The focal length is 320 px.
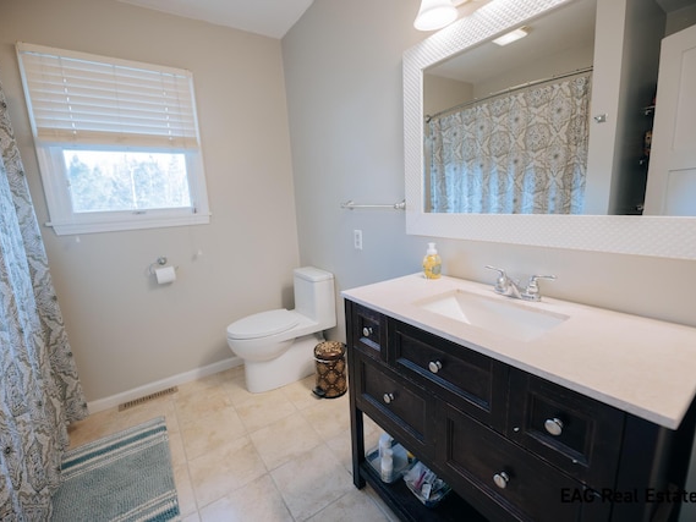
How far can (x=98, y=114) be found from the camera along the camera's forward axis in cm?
184

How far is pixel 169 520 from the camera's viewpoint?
1.31 meters

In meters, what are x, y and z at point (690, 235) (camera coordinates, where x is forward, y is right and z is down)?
(0.82, 0.87, -0.07)

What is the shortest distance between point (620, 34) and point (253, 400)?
239cm

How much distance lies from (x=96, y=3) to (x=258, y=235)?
161cm

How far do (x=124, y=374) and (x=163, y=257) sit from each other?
2.69 feet

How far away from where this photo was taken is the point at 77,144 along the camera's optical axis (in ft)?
5.91

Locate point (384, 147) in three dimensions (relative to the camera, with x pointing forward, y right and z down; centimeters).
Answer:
(167, 19, -60)

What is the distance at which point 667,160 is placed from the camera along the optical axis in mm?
850

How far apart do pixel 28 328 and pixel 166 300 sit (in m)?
0.79

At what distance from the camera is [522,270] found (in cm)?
118

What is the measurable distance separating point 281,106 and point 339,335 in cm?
180

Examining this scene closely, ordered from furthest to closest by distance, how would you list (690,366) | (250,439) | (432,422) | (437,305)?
(250,439), (437,305), (432,422), (690,366)

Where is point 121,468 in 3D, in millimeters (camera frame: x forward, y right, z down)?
(1571, -1129, 1036)

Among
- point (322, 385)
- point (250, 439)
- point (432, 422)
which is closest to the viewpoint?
point (432, 422)

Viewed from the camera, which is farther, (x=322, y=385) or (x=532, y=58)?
(x=322, y=385)

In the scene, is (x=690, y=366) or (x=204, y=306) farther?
(x=204, y=306)

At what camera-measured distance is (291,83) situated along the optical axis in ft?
7.69

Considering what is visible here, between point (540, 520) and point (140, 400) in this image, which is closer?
point (540, 520)

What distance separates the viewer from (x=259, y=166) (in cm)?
240

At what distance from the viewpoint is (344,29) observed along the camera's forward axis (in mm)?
1776

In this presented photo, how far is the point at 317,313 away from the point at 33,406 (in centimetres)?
145

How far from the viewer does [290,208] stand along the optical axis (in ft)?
8.51
